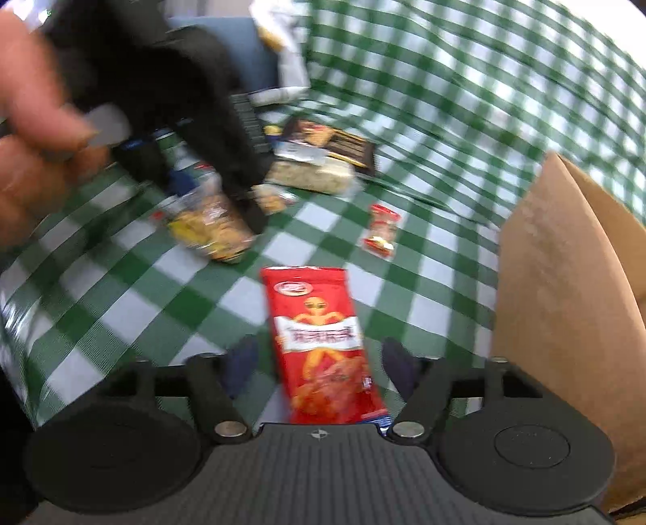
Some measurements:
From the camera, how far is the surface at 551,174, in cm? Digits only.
22
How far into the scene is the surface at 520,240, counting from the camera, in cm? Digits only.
25
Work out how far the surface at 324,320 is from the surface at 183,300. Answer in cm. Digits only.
10
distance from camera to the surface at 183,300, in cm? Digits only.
19
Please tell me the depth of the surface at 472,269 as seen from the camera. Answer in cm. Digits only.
28
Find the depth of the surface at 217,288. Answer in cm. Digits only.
20
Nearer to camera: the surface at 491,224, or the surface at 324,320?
surface at 324,320
